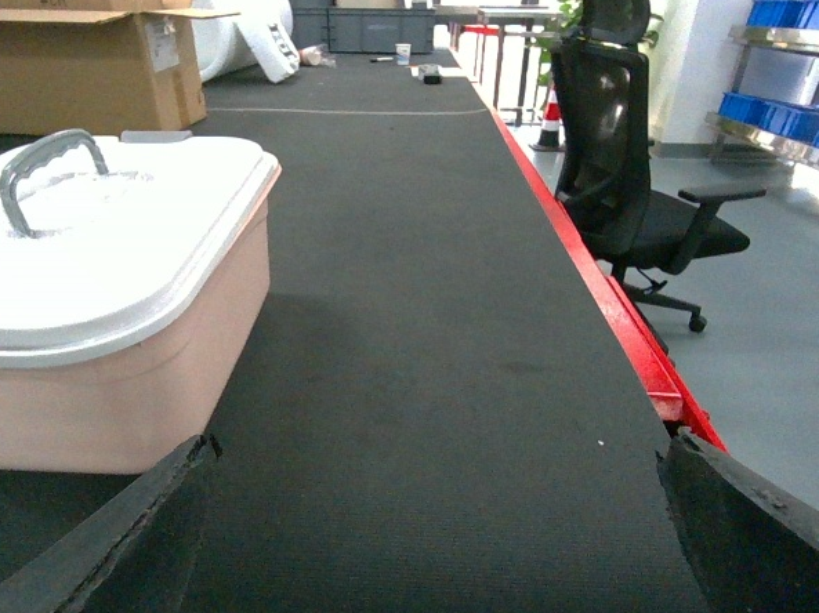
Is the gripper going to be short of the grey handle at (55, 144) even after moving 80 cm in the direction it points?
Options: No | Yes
No
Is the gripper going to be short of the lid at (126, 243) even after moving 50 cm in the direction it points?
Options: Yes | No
No
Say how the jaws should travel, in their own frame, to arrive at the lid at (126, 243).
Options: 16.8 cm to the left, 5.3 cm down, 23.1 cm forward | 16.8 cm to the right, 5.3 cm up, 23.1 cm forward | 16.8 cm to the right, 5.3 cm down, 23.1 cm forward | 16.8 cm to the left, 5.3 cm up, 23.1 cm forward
16.8 cm to the left, 5.3 cm down, 23.1 cm forward
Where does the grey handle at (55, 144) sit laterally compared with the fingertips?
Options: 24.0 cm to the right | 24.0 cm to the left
24.0 cm to the left
